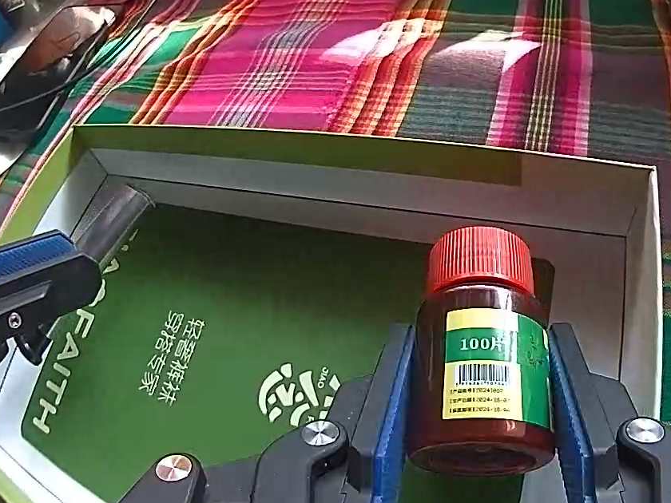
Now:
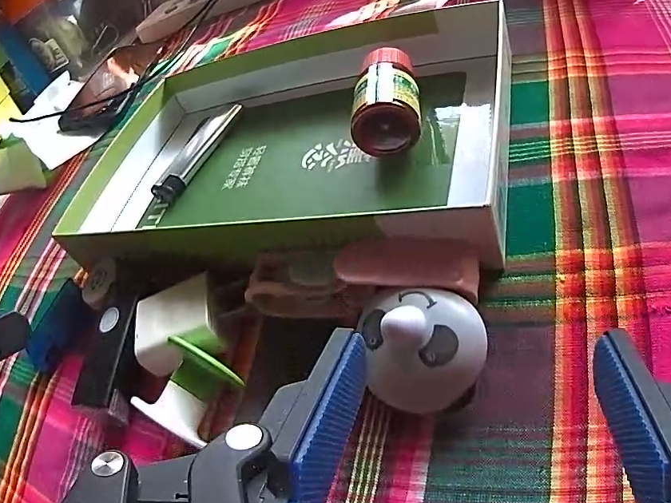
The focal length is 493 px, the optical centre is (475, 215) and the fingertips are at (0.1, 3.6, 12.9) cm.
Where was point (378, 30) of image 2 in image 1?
[429, 151]
